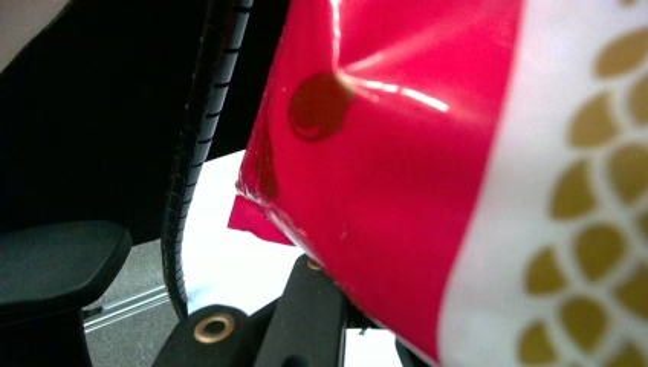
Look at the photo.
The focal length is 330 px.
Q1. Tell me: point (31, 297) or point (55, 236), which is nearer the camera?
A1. point (31, 297)

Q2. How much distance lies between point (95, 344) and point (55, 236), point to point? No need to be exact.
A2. 998 mm

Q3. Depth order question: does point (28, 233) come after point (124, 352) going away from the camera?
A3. no

